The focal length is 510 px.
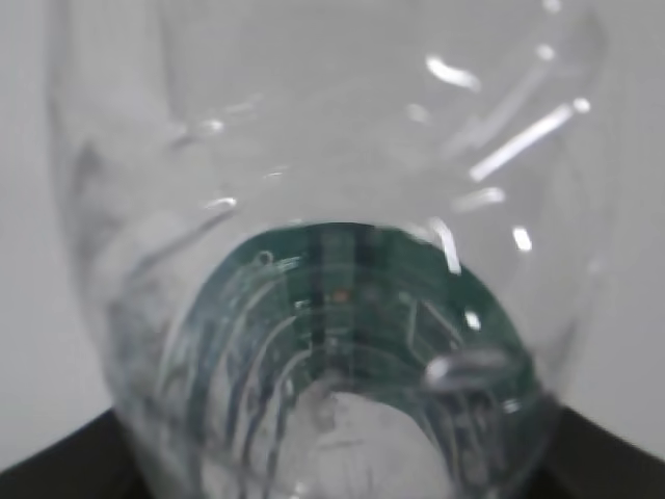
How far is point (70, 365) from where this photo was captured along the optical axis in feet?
1.07

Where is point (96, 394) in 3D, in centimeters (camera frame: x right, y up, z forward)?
(-15.9, -10.9, 34.3)

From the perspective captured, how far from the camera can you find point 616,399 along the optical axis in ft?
0.91

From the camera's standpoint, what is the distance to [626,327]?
284mm

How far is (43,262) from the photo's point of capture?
32.8 cm

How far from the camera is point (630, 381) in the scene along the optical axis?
0.915 feet

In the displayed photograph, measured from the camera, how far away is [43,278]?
0.32 meters

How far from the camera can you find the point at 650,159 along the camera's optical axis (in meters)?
0.30

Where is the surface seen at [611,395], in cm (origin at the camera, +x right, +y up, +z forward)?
(15.0, -8.9, 28.0)

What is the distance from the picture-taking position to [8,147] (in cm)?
32.7

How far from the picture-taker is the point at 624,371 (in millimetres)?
281

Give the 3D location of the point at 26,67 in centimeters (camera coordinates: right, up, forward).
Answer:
(-21.7, 11.6, 36.3)

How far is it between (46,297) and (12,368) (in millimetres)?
52
